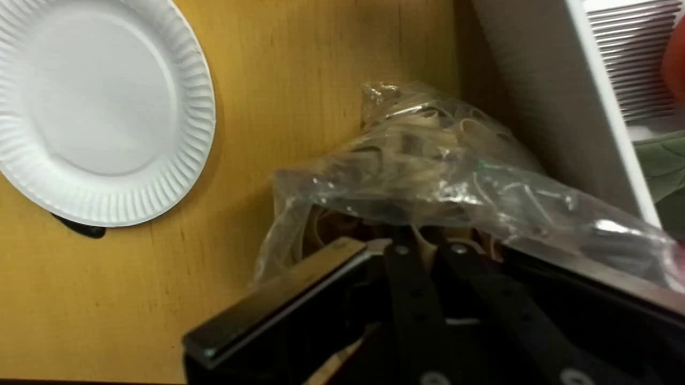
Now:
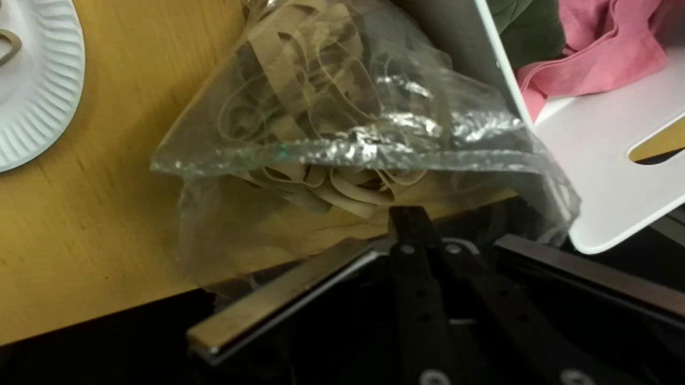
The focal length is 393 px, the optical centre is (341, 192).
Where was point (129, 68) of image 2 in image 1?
[246, 159]
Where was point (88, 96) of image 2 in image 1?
[206, 176]
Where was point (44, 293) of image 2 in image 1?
[118, 342]
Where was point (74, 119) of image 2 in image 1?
[188, 194]
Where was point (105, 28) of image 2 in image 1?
[236, 123]
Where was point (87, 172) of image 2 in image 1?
[185, 242]
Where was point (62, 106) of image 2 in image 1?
[182, 180]
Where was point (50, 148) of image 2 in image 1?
[164, 215]
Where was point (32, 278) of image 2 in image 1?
[114, 325]
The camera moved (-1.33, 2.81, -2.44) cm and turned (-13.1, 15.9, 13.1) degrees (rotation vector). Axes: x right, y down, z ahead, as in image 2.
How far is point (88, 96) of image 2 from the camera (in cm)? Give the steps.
In image 1: (206, 176)
Lens distortion: small
Without the rotation = (206, 176) rotated by (13.1, -15.9, -13.1) degrees = (50, 126)
Disparity in x = 50 - 88 = -38 px
Pixels from centre = 50 - 341 = -291 px
Depth = (focal length * move right - pixels from centre * move ahead) / disparity = (393 * (-1.33) - (-291) * (-2.44)) / (-38) = (-522.69 - 710.04) / (-38) = -1232.73 / (-38) = 32.4 cm
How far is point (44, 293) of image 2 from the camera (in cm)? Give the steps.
In image 1: (118, 342)
Lens distortion: small
Without the rotation = (118, 342) rotated by (13.1, -15.9, -13.1) degrees = (10, 330)
Disparity in y = 330 - 293 = 37 px
Pixels from centre = 330 - 192 = 138 px
Depth = (focal length * move down - pixels from centre * move ahead) / disparity = (393 * 2.81 - 138 * (-2.44)) / 37 = (1104.33 - (-336.72)) / 37 = 1441.05 / 37 = 38.9 cm
